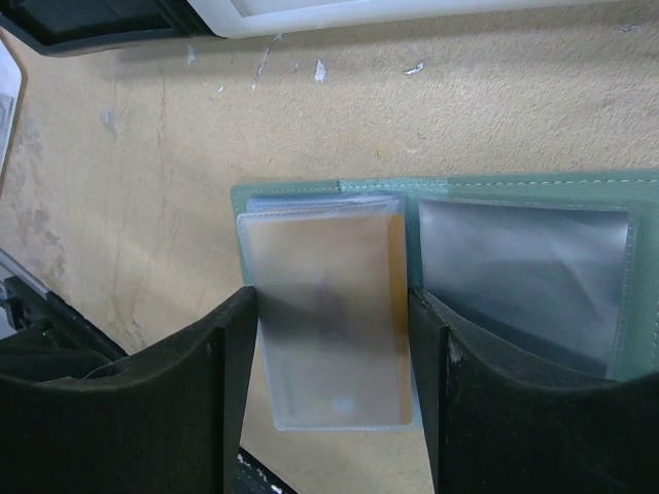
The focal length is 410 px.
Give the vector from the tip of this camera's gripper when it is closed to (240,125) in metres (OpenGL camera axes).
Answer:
(-0.040, 0.071, -0.025)

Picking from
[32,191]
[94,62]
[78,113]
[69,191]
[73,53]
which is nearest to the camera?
[73,53]

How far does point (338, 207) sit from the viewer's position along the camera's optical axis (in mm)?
137

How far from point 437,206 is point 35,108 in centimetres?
29.1

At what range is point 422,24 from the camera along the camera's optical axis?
0.398 feet

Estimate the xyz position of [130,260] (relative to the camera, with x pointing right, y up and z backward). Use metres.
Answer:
(-0.137, -0.006, -0.267)

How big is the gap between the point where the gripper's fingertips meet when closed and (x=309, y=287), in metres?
0.012

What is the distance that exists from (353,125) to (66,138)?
22.1 centimetres

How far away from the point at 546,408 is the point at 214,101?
175mm

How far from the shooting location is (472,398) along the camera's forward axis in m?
0.078

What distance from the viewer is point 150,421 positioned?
0.203 feet

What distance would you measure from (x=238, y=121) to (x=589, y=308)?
0.489 ft

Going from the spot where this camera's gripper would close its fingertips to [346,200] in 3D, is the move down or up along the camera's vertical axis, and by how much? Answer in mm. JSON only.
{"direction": "up", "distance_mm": 35}

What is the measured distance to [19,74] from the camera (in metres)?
0.268

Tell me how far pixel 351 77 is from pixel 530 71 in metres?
0.058

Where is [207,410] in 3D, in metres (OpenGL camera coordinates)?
(-0.028, -0.035, -0.088)

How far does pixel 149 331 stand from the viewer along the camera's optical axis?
0.929 feet

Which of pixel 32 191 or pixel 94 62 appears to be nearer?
pixel 94 62

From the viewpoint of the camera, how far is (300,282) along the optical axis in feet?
0.466

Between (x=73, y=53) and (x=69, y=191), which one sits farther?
(x=69, y=191)

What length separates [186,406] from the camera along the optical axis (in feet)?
0.252

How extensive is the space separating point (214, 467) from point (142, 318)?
0.719ft

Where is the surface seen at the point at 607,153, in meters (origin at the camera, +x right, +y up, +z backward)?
(0.072, 0.026, -0.106)

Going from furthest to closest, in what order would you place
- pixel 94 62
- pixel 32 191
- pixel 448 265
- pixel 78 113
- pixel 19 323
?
pixel 19 323 > pixel 32 191 > pixel 78 113 > pixel 94 62 > pixel 448 265

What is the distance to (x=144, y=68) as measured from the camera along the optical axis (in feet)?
0.651

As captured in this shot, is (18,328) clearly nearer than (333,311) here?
No

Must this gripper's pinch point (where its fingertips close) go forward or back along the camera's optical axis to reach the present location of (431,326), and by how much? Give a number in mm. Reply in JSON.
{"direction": "back", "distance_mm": 39}
